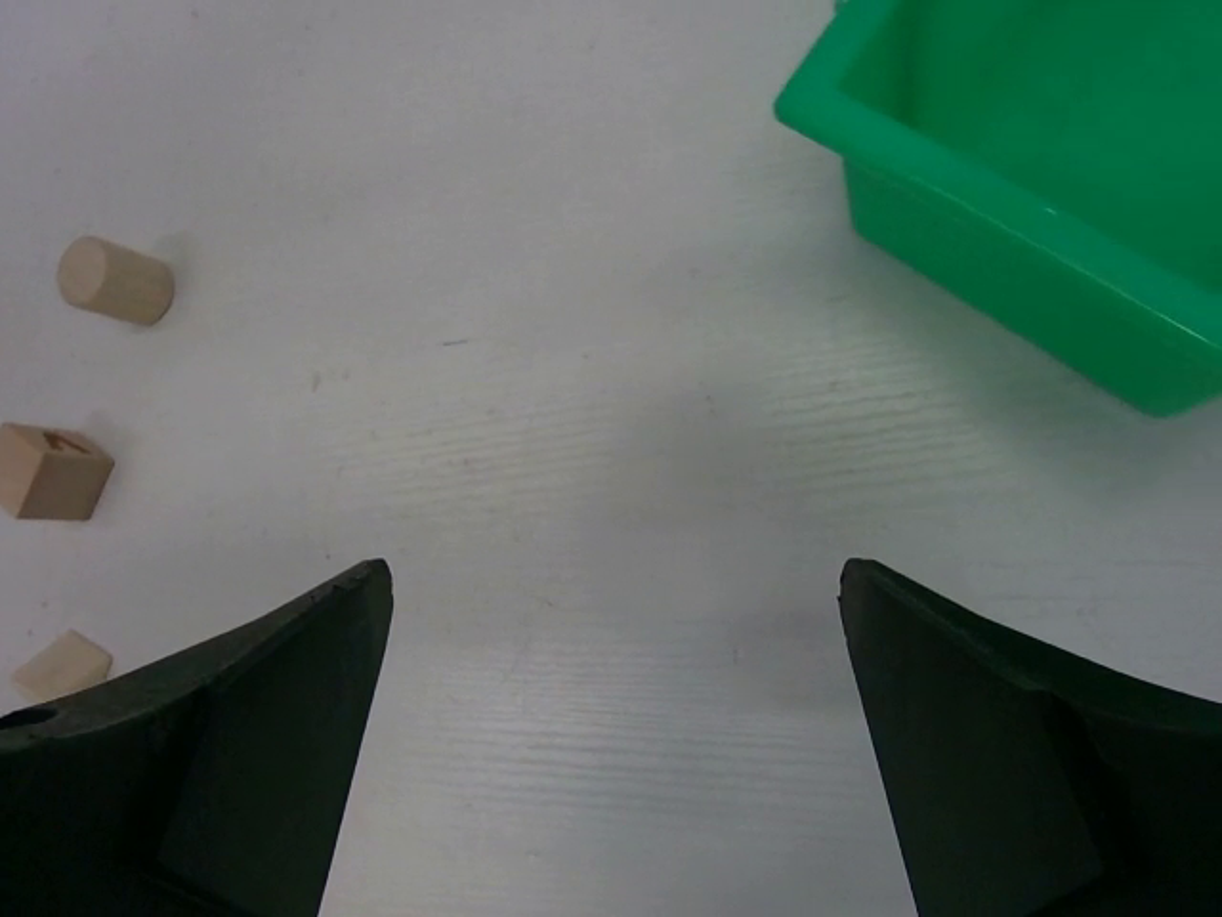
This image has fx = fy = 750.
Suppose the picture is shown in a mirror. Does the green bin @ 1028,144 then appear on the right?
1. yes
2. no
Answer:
2
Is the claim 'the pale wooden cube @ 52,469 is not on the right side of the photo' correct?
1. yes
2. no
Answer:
1
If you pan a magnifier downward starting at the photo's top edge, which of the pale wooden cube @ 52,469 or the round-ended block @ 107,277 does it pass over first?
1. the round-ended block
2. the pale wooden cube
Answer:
1
